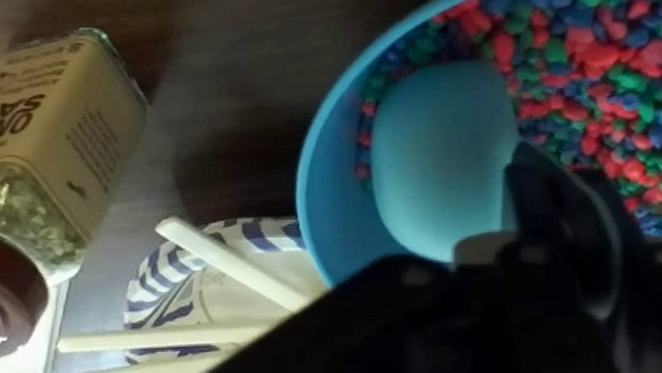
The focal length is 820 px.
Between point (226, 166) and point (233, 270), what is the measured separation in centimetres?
4.8

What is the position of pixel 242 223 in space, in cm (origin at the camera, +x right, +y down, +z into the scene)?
(-3.3, 1.3, 31.6)

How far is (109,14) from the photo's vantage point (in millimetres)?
296

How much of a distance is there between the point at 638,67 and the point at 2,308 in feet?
0.630

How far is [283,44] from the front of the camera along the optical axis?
0.971 feet

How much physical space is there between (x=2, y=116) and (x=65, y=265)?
52 mm

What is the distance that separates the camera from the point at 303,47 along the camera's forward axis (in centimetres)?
29.7

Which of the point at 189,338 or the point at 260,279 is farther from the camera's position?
the point at 189,338

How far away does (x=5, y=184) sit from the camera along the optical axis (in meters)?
0.245

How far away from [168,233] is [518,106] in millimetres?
131

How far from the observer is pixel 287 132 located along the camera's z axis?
32.6cm

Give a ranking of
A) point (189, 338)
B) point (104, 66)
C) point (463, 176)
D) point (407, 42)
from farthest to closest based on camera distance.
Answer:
1. point (189, 338)
2. point (104, 66)
3. point (407, 42)
4. point (463, 176)

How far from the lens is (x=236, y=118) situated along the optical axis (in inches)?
12.76

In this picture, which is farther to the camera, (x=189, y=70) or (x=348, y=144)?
(x=189, y=70)

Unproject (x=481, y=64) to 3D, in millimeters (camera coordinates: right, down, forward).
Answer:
(43, -35, 230)

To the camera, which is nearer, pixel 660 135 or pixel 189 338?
pixel 660 135

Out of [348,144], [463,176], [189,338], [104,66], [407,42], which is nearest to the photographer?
[463,176]

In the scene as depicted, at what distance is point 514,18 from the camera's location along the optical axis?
0.221m

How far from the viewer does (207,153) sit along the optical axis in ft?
1.114

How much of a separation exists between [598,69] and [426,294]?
0.145 metres

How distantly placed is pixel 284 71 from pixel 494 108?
108 mm

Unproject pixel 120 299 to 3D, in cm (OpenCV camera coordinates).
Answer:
(-10.1, 5.4, 41.5)

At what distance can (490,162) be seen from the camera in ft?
0.685
